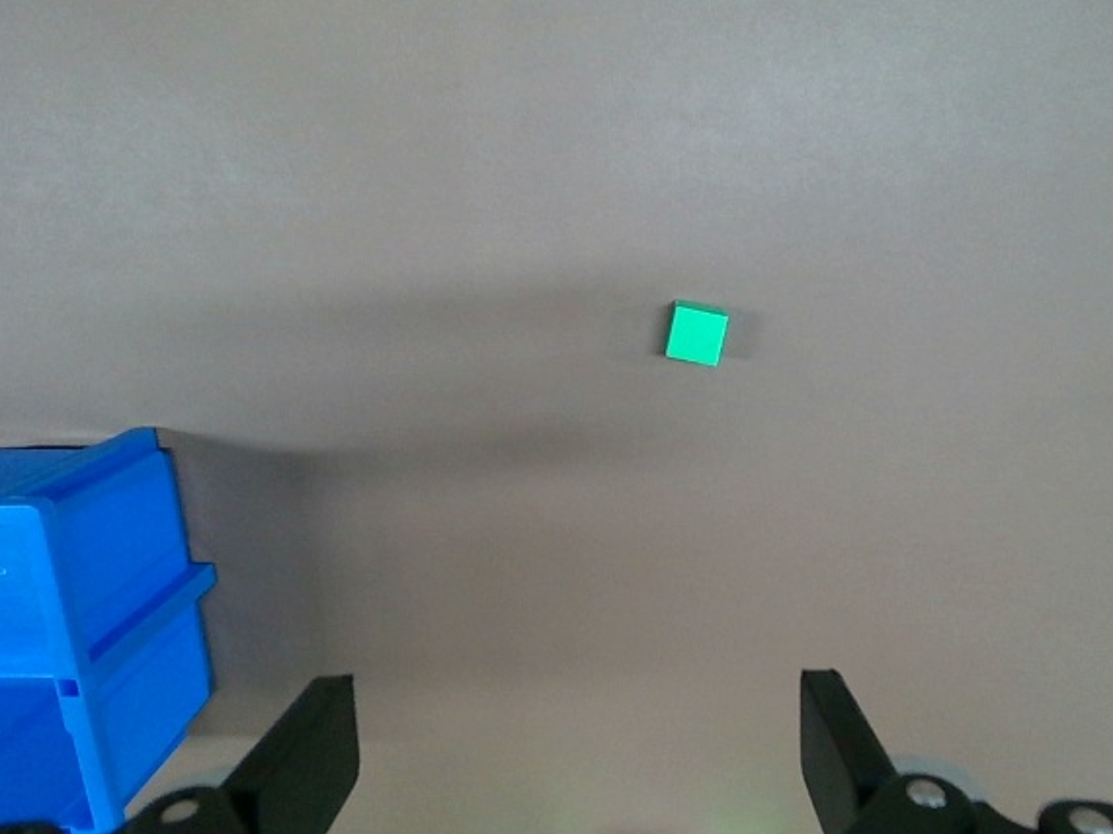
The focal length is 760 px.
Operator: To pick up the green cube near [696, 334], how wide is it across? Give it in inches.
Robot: around 1.5 in
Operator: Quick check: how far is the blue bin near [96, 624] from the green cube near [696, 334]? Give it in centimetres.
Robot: around 44.2 cm
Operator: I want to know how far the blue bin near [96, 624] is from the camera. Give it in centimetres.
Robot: around 49.6 cm
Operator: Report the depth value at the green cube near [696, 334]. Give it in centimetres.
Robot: around 51.1 cm
